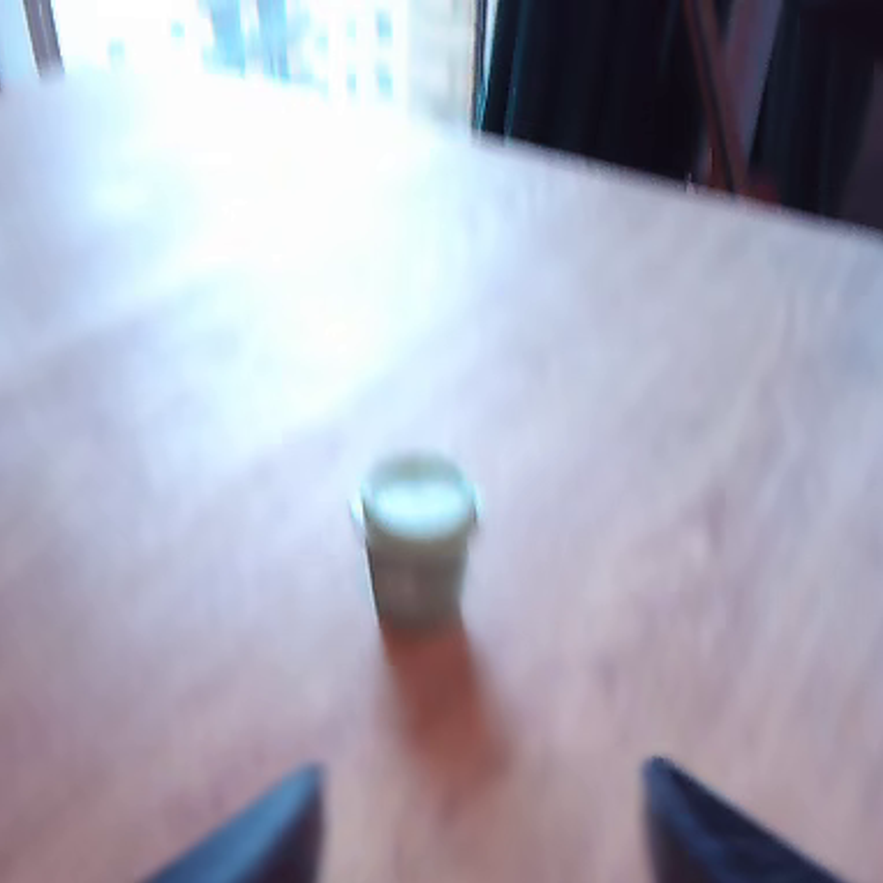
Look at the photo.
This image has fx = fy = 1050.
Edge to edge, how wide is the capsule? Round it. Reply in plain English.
Best guess: 3 centimetres.
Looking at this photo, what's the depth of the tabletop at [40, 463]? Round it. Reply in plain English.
About 38 centimetres from the camera.
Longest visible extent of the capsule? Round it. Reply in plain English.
Around 5 centimetres, longest side.
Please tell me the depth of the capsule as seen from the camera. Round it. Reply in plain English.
I'd estimate 28 centimetres.
